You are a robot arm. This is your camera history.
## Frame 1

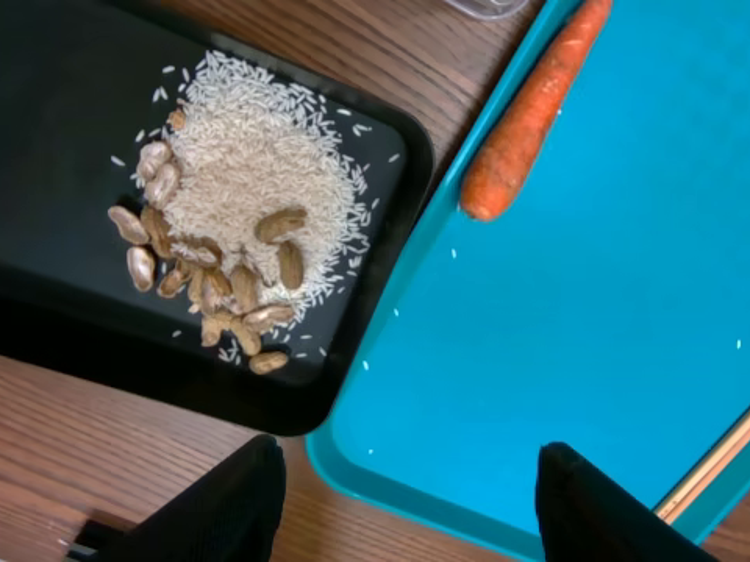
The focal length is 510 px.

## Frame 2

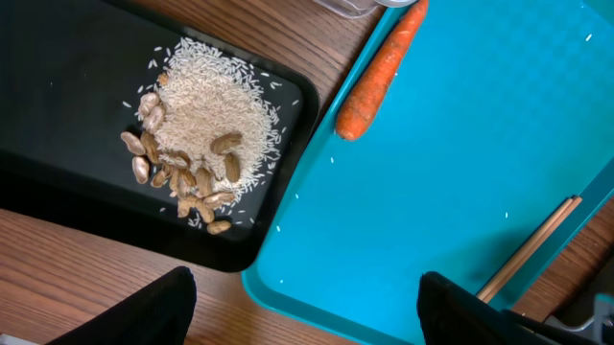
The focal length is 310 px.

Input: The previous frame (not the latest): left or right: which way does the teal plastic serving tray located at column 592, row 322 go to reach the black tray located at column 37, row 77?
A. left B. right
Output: A. left
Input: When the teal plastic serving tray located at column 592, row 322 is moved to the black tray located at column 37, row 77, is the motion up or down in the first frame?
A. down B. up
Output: B. up
